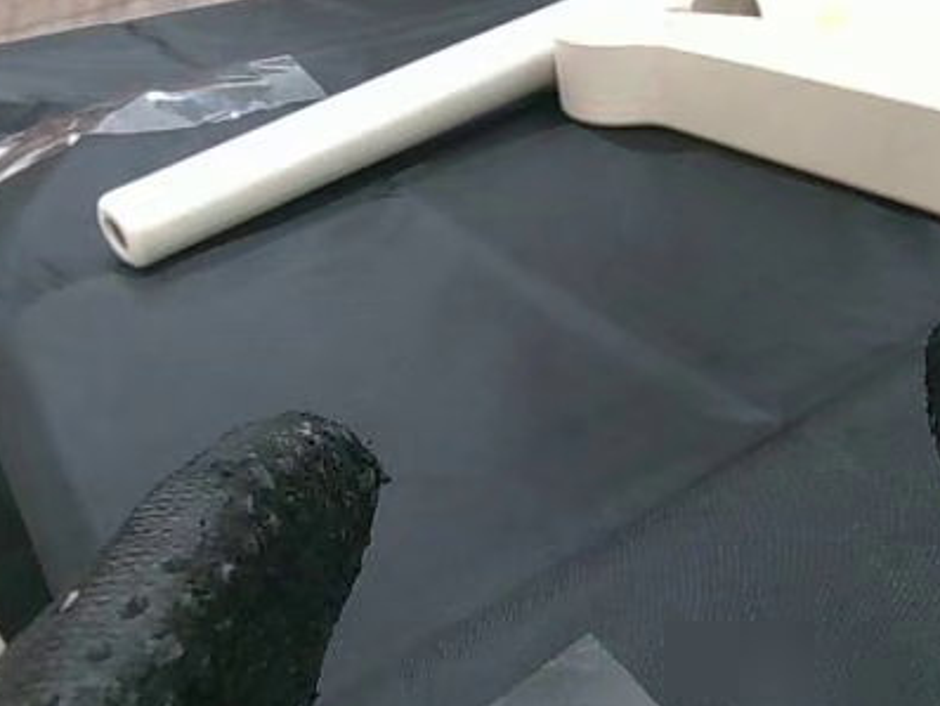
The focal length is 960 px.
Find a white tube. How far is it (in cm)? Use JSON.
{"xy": [244, 178], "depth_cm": 33.3}
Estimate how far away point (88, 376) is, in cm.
25.8
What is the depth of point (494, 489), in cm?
21.0
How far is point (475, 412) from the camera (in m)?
0.234
